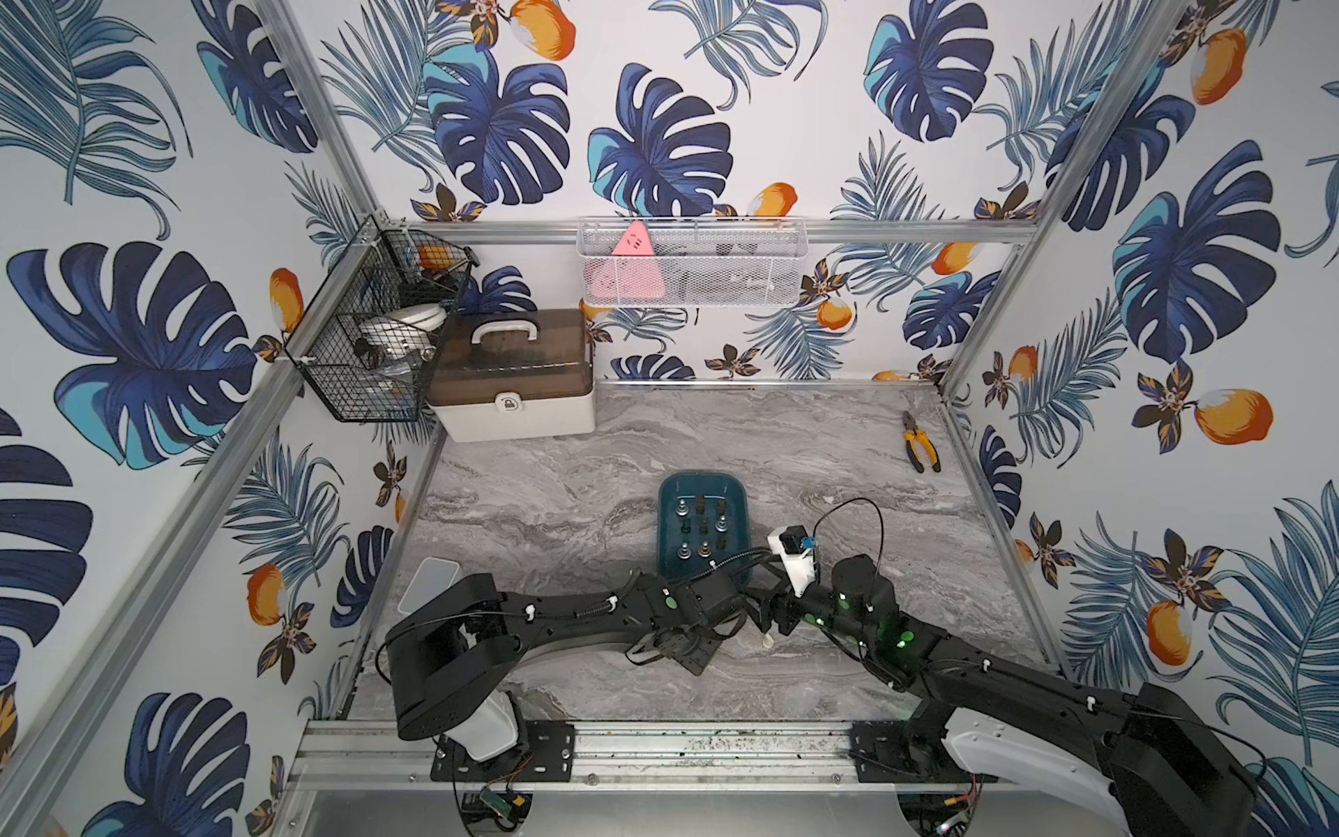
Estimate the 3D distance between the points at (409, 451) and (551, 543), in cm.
38.4
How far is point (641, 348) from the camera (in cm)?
120.0
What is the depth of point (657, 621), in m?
0.579
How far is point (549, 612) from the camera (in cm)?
49.7
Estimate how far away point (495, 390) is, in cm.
101.1
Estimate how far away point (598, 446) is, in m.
1.135
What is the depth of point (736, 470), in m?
1.093
